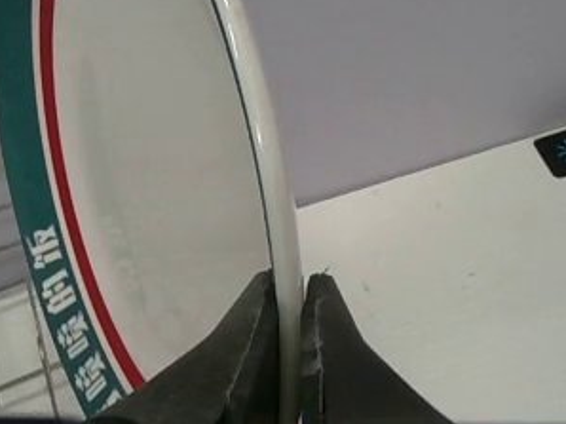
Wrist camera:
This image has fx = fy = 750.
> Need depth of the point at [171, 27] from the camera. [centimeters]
19.1 centimeters
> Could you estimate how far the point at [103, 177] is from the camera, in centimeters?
25.2 centimeters
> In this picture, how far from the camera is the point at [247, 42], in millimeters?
118 millimeters
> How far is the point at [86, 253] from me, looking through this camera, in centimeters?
26.9 centimeters
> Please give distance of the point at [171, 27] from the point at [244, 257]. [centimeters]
6.1 centimeters
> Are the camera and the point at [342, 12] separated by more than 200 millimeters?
Yes
